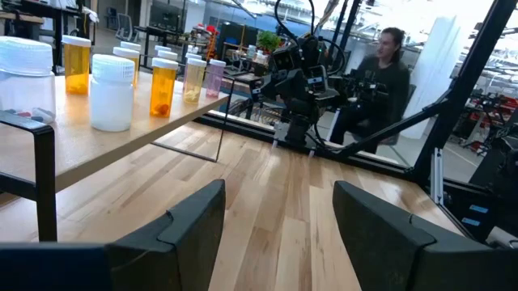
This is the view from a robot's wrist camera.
**Question:** Tell me the sideways distance I'd have to cover to line up with the white cap at column 26, row 53. (Unit: cm)
**Answer:** left by 17.4 cm

**Question:** Give me the depth of the white cap at column 26, row 53. (Unit: cm)
**Answer:** 18.1 cm

**Question:** sideways move needed to align with the bottle at column 112, row 68, in cm?
**Answer:** left by 13.0 cm

**Question:** how far forward along the tool axis is the bottle at column 112, row 68 relative to the finger tips
(Unit: cm)
**Answer:** 12.1 cm

**Question:** For the bottle at column 112, row 68, give the up-or-down offset from the gripper's boresight in the wrist image. (Unit: cm)
**Answer:** up by 4.4 cm

**Question:** In the wrist cam, what up/down offset separates the end effector's pointing axis from the white cap at column 26, row 53, in cm?
**Answer:** up by 5.5 cm

